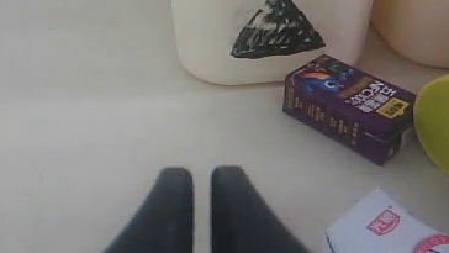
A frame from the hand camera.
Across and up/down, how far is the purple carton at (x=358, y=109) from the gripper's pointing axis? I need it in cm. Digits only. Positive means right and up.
10, -9
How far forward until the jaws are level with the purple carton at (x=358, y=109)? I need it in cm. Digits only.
26
